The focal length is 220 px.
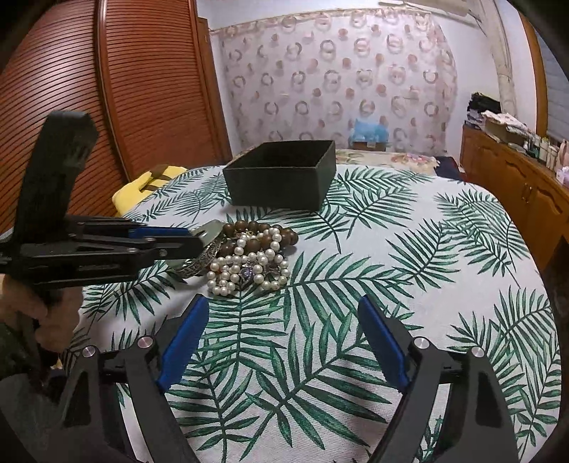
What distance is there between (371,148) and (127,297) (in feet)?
6.38

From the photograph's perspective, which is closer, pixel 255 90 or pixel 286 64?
pixel 286 64

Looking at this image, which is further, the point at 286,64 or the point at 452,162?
the point at 286,64

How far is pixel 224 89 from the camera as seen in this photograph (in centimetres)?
190.1

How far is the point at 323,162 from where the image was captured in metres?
0.25

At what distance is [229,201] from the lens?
320mm

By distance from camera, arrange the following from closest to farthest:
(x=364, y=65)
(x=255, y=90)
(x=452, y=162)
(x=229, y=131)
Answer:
(x=452, y=162) → (x=364, y=65) → (x=255, y=90) → (x=229, y=131)

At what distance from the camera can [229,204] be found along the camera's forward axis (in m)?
0.31

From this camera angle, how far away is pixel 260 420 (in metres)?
0.10

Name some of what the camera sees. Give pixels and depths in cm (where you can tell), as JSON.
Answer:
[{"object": "wooden wardrobe", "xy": [106, 89]}, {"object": "bangle", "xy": [209, 229]}, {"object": "pearls", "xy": [259, 278], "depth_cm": 17.3}]

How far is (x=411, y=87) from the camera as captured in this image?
1.35 meters

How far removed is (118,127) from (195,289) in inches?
37.51

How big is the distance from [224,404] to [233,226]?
178 mm

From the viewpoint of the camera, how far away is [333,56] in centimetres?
143.5

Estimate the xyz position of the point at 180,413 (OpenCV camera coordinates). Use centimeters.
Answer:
(-6.9, 11.6, 10.0)

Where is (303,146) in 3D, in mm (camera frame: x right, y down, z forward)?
(33, -152, 333)

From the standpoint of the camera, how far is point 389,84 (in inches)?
56.55

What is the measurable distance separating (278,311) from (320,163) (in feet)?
0.54
